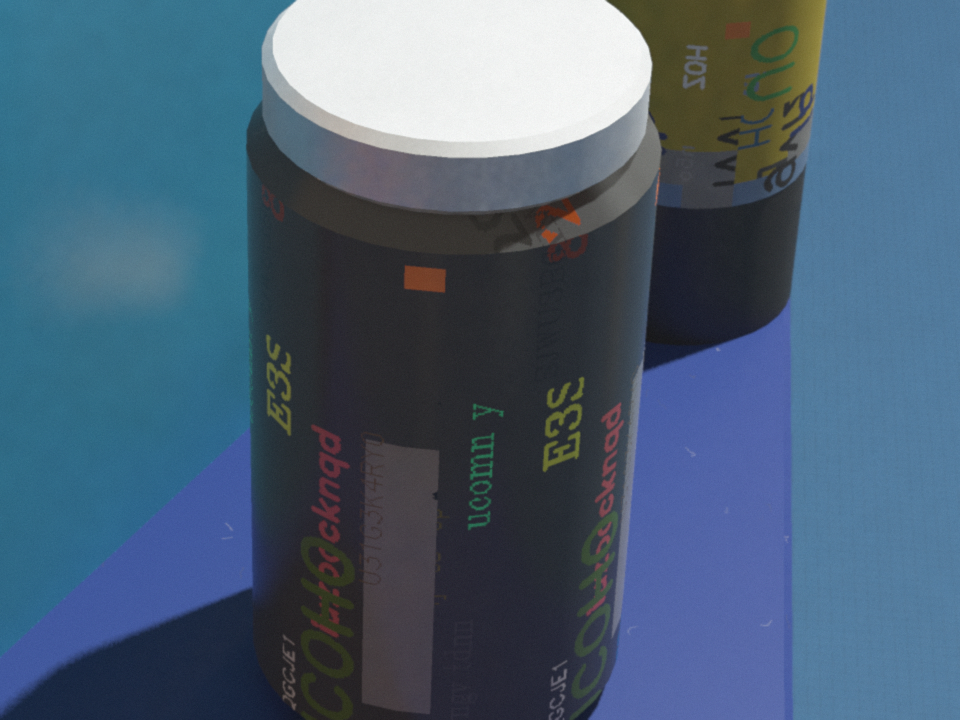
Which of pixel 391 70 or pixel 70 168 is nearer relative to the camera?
pixel 391 70

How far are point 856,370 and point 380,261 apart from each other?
1570 millimetres

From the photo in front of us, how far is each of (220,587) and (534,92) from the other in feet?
0.53

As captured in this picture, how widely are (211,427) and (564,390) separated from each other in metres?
0.15

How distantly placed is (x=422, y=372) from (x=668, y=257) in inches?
7.12

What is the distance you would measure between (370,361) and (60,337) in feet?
0.30

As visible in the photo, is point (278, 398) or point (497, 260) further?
point (278, 398)

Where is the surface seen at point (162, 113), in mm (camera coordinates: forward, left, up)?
(580, 65, 51)

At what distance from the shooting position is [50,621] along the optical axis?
1.975ft

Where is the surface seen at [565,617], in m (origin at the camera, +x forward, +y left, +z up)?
(0.554, -0.017, -0.051)

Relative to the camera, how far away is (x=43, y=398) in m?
0.57

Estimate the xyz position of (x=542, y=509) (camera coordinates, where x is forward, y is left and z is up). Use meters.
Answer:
(0.533, -0.012, -0.028)

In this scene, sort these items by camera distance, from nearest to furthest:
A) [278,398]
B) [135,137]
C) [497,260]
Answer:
[497,260] → [278,398] → [135,137]

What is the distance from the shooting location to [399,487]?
0.53 meters

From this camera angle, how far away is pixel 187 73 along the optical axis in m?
0.58

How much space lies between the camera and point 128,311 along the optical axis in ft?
1.95

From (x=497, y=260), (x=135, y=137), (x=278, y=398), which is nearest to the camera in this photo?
(x=497, y=260)

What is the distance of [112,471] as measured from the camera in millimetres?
609

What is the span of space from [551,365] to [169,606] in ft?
0.44

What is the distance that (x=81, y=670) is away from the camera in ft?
1.94

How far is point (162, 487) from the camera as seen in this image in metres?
0.63

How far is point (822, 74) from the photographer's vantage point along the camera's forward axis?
2388 millimetres

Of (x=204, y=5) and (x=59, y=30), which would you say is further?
(x=204, y=5)
